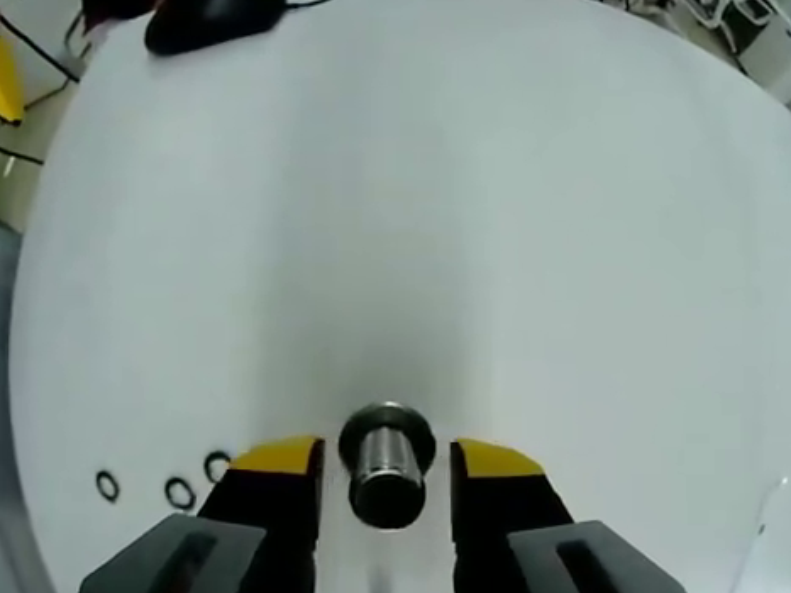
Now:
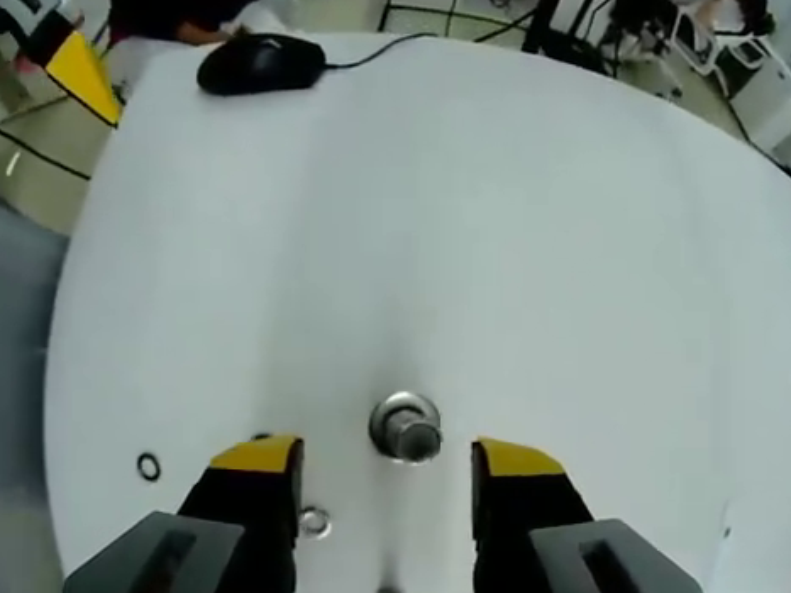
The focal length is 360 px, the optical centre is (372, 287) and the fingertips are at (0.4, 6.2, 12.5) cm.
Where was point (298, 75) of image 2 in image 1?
[258, 19]
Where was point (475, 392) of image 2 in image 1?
[479, 388]
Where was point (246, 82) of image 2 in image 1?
[199, 32]
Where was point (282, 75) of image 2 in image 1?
[239, 21]
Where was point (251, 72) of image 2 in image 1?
[204, 19]
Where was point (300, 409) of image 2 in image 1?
[287, 414]
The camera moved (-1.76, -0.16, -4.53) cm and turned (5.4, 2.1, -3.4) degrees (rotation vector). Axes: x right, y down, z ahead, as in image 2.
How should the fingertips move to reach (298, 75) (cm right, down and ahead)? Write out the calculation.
Match in image 1: (258, 19)
Lens distortion: too large to triangulate
Depth: about 23.9 cm
Right of the camera: about -5.7 cm
Down from the camera: about -16.4 cm
From the fingertips = (right, down, depth) - fingertips = (-5.7, -16.4, 23.9) - (0.4, 6.2, 12.5) = (-6.1, -22.6, 11.4) cm
If I closed now, would that point be between the fingertips? no
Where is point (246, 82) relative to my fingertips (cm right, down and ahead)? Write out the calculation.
Match in image 1: (199, 32)
Lens distortion: too large to triangulate
Depth: about 23.6 cm
Right of the camera: about -9.8 cm
Down from the camera: about -16.1 cm
From the fingertips = (right, down, depth) - fingertips = (-9.8, -16.1, 23.6) - (0.4, 6.2, 12.5) = (-10.2, -22.3, 11.1) cm
If I closed now, would that point be between the fingertips? no
